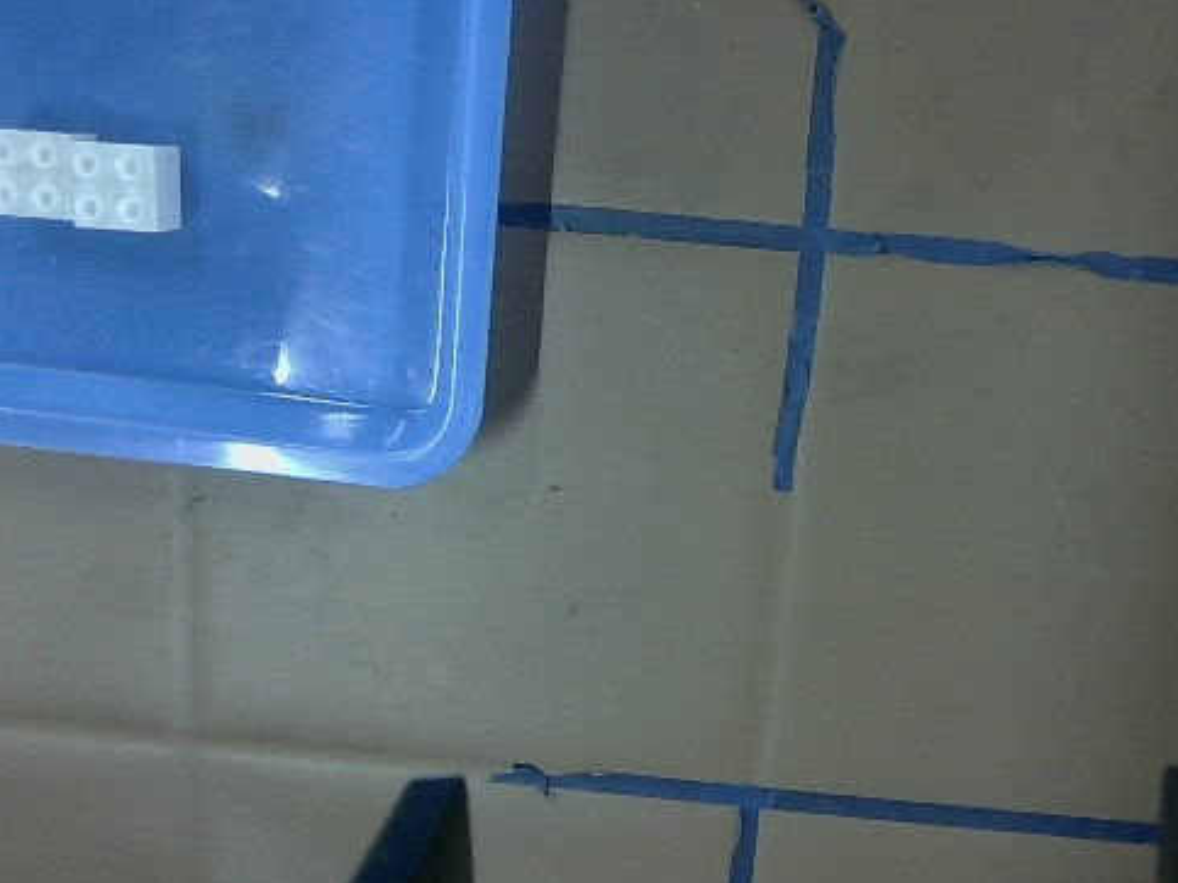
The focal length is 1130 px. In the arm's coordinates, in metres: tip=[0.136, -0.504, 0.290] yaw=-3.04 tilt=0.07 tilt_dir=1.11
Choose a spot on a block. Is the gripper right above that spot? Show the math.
Block: pixel (125, 186)
Spot straight below the gripper: (783, 425)
Offset right in the image ≈ -0.243 m
Offset up in the image ≈ 0.096 m
Image right, in the arm's axes = (cos(yaw), sin(yaw)) = (cos(-3.04), sin(-3.04)) = (-0.995, -0.101)
Image up, in the arm's axes = (-sin(yaw), cos(yaw)) = (0.101, -0.995)
Move = offset right · image right + offset up · image up = -0.243 · (-0.995, -0.101) + 0.096 · (0.101, -0.995) = (0.251, -0.071) m
Goal = tip + move = (0.136, -0.504) + (0.251, -0.071) = (0.387, -0.575) m
Distance to move = √(0.251² + (-0.071)²) = 0.261 m
Lined up (within 0.02 m)? 0.261 ≥ 0.02, so no
